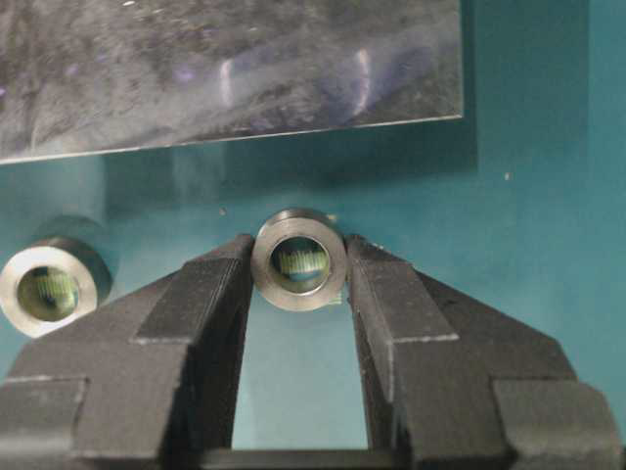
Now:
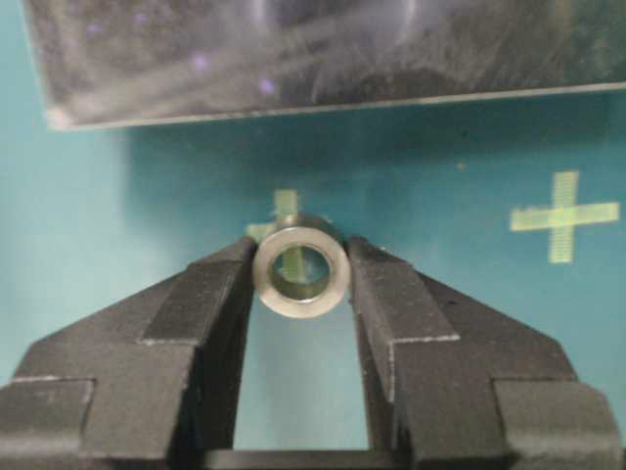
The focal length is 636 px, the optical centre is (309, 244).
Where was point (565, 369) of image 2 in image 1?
on the gripper
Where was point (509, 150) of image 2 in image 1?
[266, 194]
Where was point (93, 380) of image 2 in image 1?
on the gripper
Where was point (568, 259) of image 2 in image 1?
[341, 300]
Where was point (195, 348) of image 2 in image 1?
on the gripper
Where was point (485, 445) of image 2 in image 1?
on the gripper
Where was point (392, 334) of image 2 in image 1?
on the gripper
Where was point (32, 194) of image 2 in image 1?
out of view
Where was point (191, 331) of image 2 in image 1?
on the gripper
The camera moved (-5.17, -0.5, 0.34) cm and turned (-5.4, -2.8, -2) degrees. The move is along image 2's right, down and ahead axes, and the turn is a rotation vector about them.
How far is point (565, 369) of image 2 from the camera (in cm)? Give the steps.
Same point in image 1: it moves with the camera, so can't triangulate
Depth by eye ≈ 8.2 cm
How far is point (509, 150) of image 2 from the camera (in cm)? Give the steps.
Same point in image 1: (266, 194)
Lens distortion: small
With the camera's turn undone = (266, 194) rotated by (5.4, 2.8, 2) degrees = (300, 132)
Parallax in x = 300 - 509 = -209 px
Pixels from centre = 300 - 309 = -9 px
Depth = (focal length · move right - pixels from centre · move ahead) / parallax = (636 · (-5.17) - (-9) · 0.34) / (-209) = (-3288.12 - (-3.06)) / (-209) = -3285.06 / (-209) = 15.7 cm
